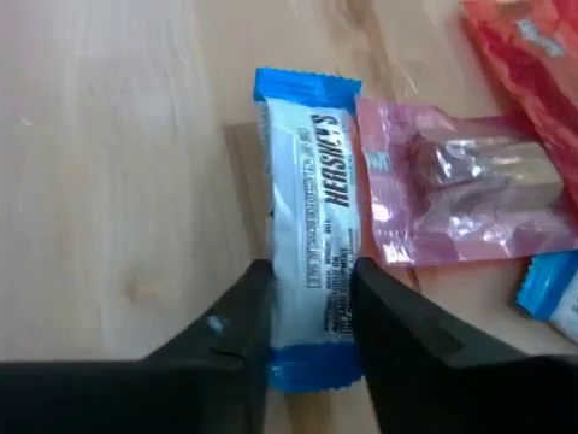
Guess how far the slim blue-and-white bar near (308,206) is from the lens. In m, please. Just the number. 0.095
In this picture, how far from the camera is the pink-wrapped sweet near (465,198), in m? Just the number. 0.107
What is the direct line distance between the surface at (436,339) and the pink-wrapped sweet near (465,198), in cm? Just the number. 5.3
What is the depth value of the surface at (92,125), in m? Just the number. 0.113
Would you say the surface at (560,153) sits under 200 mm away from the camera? yes
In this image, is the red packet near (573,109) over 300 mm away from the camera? no
